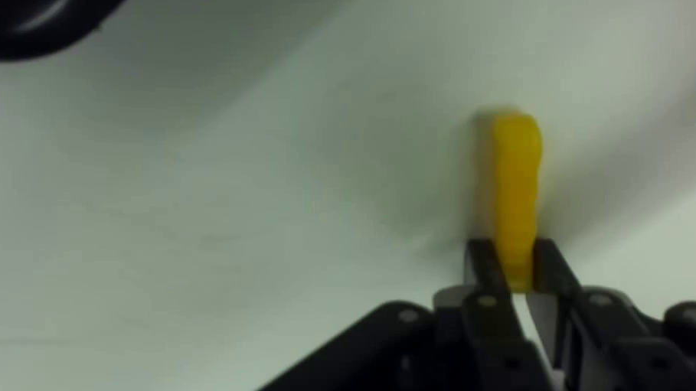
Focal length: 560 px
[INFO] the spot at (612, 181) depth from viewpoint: 0.163 m.
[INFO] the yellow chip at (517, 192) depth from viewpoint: 0.155 m.
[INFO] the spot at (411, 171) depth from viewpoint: 0.164 m.
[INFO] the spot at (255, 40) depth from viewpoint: 0.151 m.
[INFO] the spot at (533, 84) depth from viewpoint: 0.153 m.
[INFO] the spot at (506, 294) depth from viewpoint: 0.129 m.
